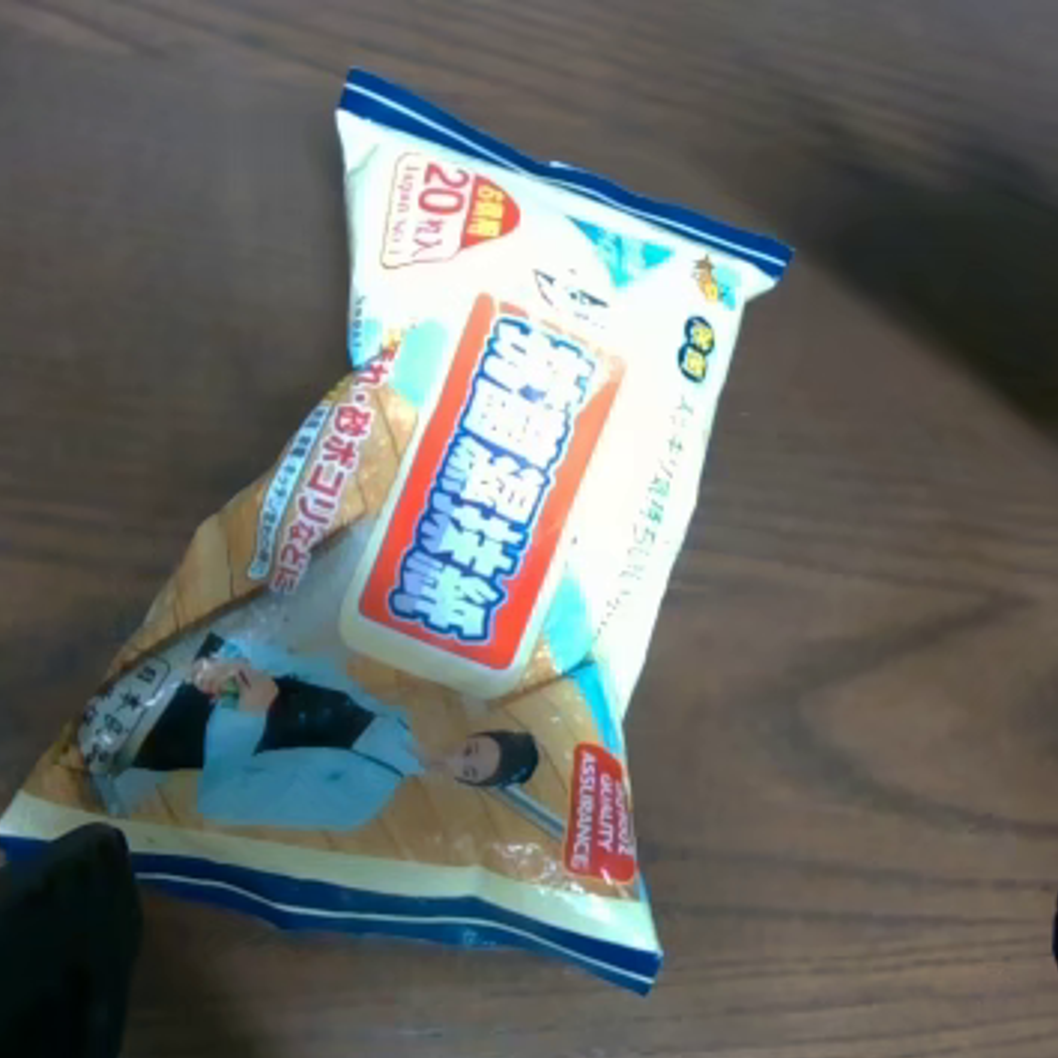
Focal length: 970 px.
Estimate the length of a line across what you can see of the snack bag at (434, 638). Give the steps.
Real span ≈ 20.3 cm
Opposite edges: (316, 924), (620, 190)
Span in the image = sqrt((620 - 316)^2 + (924 - 190)^2) = 794 px
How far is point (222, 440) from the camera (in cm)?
25.9
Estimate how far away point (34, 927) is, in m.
0.080
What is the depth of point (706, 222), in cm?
28.9
